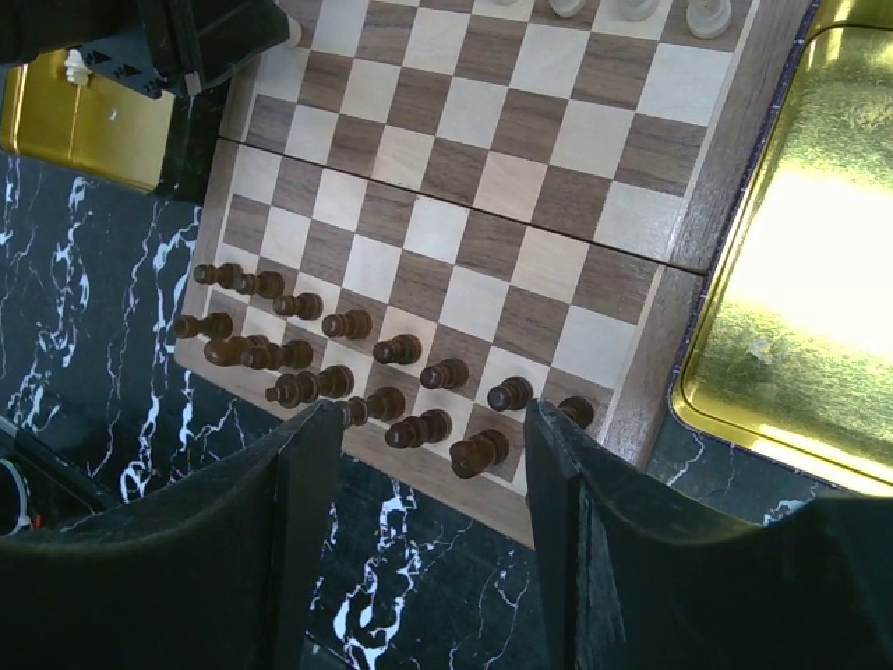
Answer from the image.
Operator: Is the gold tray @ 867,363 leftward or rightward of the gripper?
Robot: That's right.
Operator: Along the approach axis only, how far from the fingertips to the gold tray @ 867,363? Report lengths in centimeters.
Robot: Roughly 6.4cm ahead of the tips.
